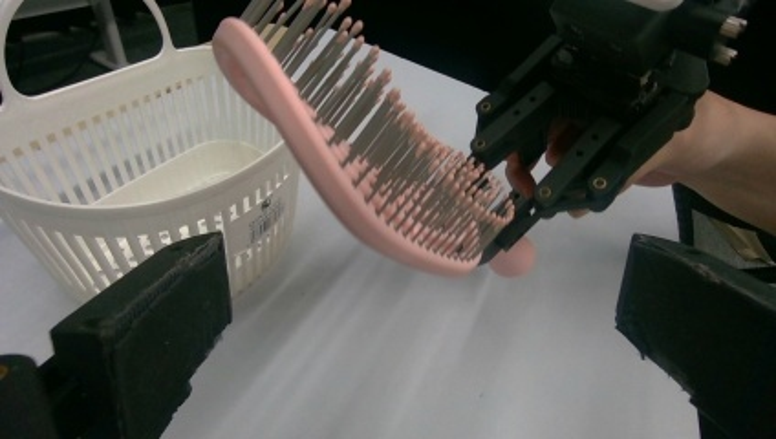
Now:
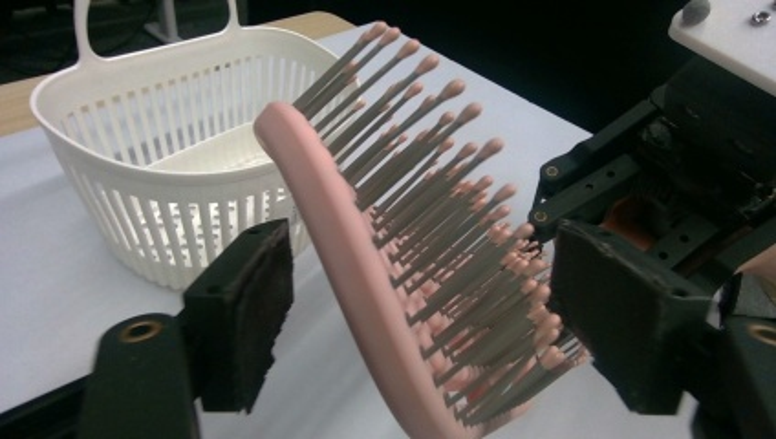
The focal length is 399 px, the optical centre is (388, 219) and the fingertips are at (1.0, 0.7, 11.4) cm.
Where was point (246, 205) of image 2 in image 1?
[198, 229]
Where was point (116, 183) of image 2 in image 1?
[58, 225]
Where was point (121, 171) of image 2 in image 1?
[61, 211]
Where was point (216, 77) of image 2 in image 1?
[159, 104]
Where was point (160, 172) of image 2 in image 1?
[104, 208]
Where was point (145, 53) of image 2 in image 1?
[76, 87]
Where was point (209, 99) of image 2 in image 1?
[154, 127]
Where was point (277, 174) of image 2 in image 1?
[225, 195]
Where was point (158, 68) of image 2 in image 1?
[93, 101]
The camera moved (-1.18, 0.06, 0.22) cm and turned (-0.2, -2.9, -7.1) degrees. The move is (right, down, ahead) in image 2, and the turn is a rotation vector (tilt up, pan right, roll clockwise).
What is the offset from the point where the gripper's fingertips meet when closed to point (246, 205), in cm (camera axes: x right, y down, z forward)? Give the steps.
Same point in image 1: (198, 229)
Lens distortion: small
With the camera's turn undone = (198, 229) rotated by (0.2, 2.9, 7.1) degrees = (222, 206)
Shift in x = 222 - 246 = -24 px
Pixels from centre = 222 - 388 = -166 px
Depth = (focal length * move right - pixels from centre * move ahead) / shift = (399 * (-1.18) - (-166) * 0.22) / (-24) = (-470.82 - (-36.52)) / (-24) = -434.3 / (-24) = 18.1 cm
Right of the camera = (x - centre x) * depth / focal length = (246 - 388) * 18.1 / 399 = -6.4 cm
Down from the camera = (y - centre y) * depth / focal length = (205 - 219) * 18.1 / 399 = -0.6 cm
From the fingertips = (right, down, depth) - fingertips = (-6.4, -0.6, 18.1) - (1.0, 0.7, 11.4) = (-7.4, -1.3, 6.7) cm
Would closing now pinch that exact spot? no
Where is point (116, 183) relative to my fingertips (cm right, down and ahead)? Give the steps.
Same point in image 1: (58, 225)
Lens distortion: small
With the camera's turn undone = (58, 225) rotated by (0.2, 2.9, 7.1) degrees = (92, 185)
Shift in x = 92 - 116 = -24 px
Pixels from centre = 92 - 388 = -296 px
Depth = (focal length * move right - pixels from centre * move ahead) / shift = (399 * (-1.18) - (-296) * 0.22) / (-24) = (-470.82 - (-65.12)) / (-24) = -405.7 / (-24) = 16.9 cm
Right of the camera: about -11.7 cm
Down from the camera: about -1.5 cm
From the fingertips = (right, down, depth) - fingertips = (-11.7, -1.5, 16.9) - (1.0, 0.7, 11.4) = (-12.7, -2.2, 5.5) cm
Would closing now pinch that exact spot? no
